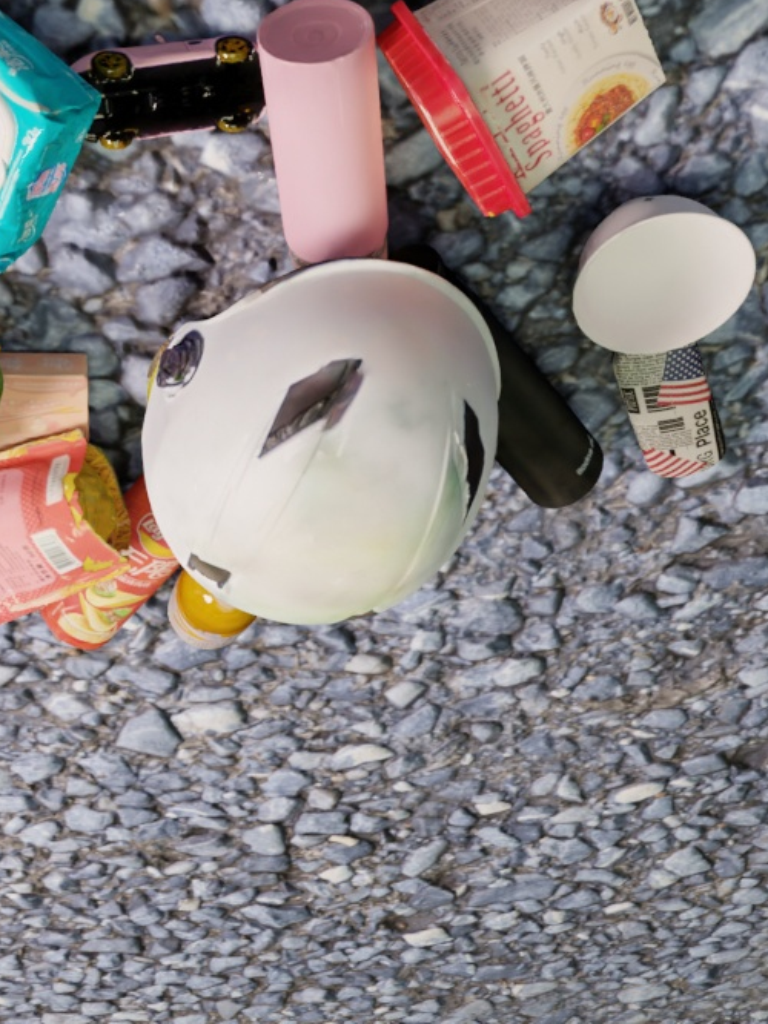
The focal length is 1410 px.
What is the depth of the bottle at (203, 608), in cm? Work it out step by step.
Edges: (179, 573), (252, 622)
Physical span parallel to the image plane ≈ 6.9 cm
Span in the image = √((252 - 179)² + (622 - 573)²) = 88 px
Distance from the camera = focal length · physical span / span in the image = 1410 · 6.9 / 88 = 110.6 cm
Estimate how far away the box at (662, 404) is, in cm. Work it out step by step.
Edges: (652, 354), (688, 475)
Physical span parallel to the image plane ≈ 9.5 cm
Span in the image = √((688 - 652)² + (475 - 354)²) = 126 px
Distance from the camera = focal length · physical span / span in the image = 1410 · 9.5 / 126 = 106.3 cm
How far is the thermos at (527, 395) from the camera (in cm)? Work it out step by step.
Edges: (397, 250), (582, 497)
Physical span parallel to the image plane ≈ 21.8 cm
Span in the image = √((582 - 397)² + (497 - 250)²) = 309 px
Distance from the camera = focal length · physical span / span in the image = 1410 · 21.8 / 309 = 99.5 cm
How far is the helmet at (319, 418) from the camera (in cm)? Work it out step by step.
Edges: (321, 262), (319, 624)
Physical span parallel to the image plane ≈ 22.4 cm
Span in the image = √((321 - 319)² + (624 - 262)²) = 362 px
Distance from the camera = focal length · physical span / span in the image = 1410 · 22.4 / 362 = 87.2 cm
